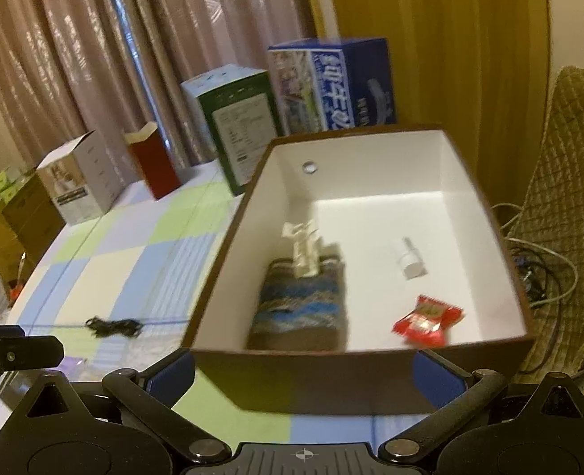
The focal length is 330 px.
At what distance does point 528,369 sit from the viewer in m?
0.513

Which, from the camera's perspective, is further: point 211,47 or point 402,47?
point 211,47

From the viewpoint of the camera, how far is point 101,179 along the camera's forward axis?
0.701 meters

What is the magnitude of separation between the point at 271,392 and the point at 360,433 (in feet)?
0.289

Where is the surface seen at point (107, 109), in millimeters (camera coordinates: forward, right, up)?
(1416, -926, 668)

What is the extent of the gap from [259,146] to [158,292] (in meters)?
0.296

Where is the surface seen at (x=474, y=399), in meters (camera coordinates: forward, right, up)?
(0.067, 0.045, -0.039)

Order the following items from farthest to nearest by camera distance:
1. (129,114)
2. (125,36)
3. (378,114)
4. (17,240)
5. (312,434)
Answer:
1. (129,114)
2. (125,36)
3. (17,240)
4. (378,114)
5. (312,434)

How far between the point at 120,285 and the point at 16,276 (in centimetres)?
102.7

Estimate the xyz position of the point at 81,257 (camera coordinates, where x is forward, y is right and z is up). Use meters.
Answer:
(0.592, -0.435, -0.030)

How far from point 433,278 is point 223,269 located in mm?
232

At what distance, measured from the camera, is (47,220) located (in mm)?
1214

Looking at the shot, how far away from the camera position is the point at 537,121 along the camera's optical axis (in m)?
0.629

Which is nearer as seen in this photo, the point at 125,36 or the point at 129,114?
the point at 125,36

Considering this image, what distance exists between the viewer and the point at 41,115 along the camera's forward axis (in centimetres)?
141.8

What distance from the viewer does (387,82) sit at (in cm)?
48.9

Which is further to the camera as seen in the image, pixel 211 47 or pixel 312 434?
pixel 211 47

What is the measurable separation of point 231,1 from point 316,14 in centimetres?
55.0

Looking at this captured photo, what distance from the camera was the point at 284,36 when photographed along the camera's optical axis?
1.264 m

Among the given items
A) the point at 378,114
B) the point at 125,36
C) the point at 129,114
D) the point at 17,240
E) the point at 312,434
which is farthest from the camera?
the point at 129,114

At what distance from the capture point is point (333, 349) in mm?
302

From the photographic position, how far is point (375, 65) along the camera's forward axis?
46.5 cm

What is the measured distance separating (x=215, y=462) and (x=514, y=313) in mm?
224
